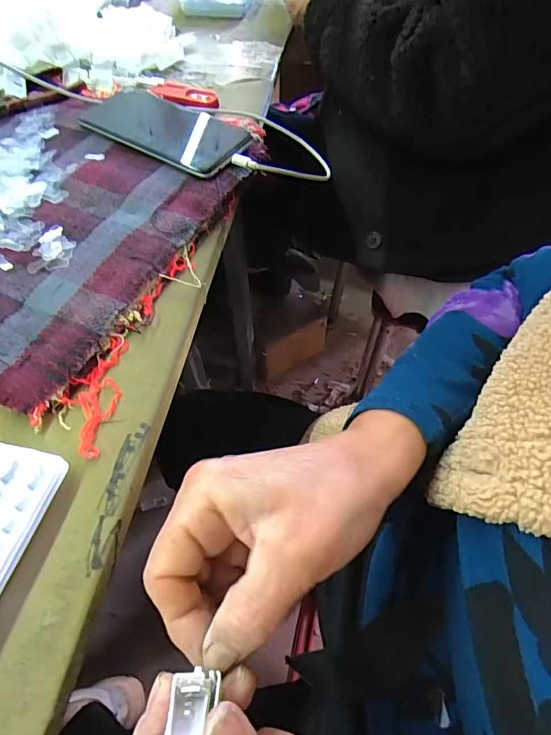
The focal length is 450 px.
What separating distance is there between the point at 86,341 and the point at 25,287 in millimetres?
72

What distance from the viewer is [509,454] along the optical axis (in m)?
0.189

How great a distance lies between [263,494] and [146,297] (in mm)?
195

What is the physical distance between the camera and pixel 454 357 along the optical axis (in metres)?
0.267

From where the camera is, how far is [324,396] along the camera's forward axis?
3.802 ft

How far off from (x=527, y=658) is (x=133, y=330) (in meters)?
0.275

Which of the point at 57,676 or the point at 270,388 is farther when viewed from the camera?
the point at 270,388

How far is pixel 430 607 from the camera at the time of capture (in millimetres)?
256

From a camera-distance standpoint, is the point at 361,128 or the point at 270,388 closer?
the point at 361,128

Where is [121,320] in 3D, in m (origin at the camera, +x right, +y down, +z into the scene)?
(-0.106, -0.032, 0.307)

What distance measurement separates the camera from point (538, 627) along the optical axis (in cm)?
17.0

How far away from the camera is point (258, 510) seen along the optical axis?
181mm

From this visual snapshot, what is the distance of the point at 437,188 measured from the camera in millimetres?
580

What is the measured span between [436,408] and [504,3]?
0.399 metres

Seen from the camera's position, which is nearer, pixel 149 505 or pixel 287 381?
pixel 149 505

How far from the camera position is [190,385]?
0.985 metres

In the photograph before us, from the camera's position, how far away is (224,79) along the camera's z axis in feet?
1.759

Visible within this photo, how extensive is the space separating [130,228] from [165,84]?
26.1 centimetres

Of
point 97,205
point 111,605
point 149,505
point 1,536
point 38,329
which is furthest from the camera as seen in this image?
point 149,505

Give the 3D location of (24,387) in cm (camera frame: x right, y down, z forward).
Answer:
(-15.1, 1.2, 27.0)

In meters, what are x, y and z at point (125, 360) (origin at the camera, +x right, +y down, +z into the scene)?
(-0.100, -0.005, 0.297)

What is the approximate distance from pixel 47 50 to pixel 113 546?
1.792ft

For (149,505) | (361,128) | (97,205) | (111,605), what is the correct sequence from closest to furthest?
(97,205)
(361,128)
(111,605)
(149,505)
